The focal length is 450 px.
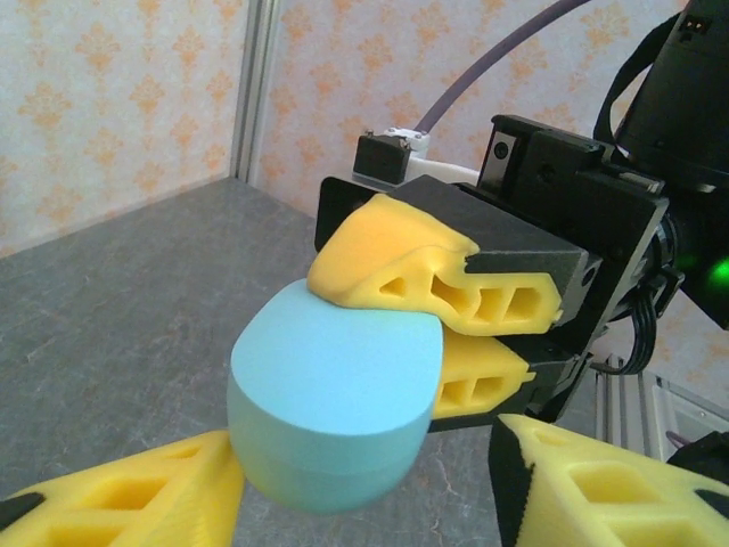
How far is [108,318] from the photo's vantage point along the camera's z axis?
19.35 inches

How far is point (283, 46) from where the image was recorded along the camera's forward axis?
73.7cm

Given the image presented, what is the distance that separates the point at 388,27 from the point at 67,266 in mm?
543

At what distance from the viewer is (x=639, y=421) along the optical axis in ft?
1.961

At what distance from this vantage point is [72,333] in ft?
1.520

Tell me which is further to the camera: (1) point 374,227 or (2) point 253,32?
(2) point 253,32

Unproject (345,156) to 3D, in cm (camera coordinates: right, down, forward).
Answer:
(-2.3, -20.3, 77.1)

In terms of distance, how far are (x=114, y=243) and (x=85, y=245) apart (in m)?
0.033

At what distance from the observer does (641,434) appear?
0.577m

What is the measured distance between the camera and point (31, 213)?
1.784 feet

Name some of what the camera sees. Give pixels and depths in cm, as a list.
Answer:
- pale blue oval plastic case [330, 399]: 7.6 cm

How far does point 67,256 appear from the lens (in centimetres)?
55.1

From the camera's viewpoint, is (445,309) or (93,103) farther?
(93,103)

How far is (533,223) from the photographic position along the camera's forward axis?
0.475 ft

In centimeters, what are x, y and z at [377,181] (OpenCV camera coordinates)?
(0.8, -4.1, 19.8)

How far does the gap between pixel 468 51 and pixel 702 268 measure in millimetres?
515

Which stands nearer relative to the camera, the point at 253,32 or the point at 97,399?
the point at 97,399

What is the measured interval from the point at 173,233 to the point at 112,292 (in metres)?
0.151
